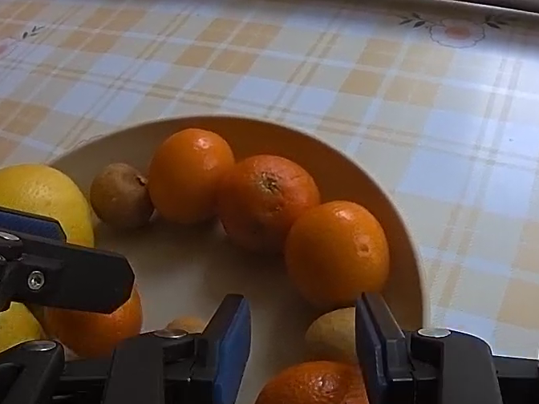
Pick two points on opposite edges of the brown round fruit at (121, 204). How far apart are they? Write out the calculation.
Physical size ~ 3.0 cm
Edge pixels: (110, 164), (129, 230)
Size in pixels = sqrt((129 - 110)**2 + (230 - 164)**2) = 69 px
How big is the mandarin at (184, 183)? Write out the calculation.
Physical size ~ 4.0 cm
Edge pixels: (170, 221), (205, 130)
Size in pixels = sqrt((205 - 170)**2 + (221 - 130)**2) = 97 px
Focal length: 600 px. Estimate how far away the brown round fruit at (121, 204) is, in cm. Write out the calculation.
Distance = focal length * physical size / size in pixels = 600 * 3.0 / 69 = 26.1 cm
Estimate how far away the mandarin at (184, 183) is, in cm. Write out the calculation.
Distance = focal length * physical size / size in pixels = 600 * 4.0 / 97 = 24.7 cm
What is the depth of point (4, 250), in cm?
12.8
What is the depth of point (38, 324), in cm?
19.5
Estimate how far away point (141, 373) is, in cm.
8.2
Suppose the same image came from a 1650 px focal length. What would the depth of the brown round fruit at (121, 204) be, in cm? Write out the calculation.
Distance = focal length * physical size / size in pixels = 1650 * 3.0 / 69 = 71.7 cm
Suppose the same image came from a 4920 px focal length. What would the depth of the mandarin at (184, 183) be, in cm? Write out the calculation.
Distance = focal length * physical size / size in pixels = 4920 * 4.0 / 97 = 202.9 cm
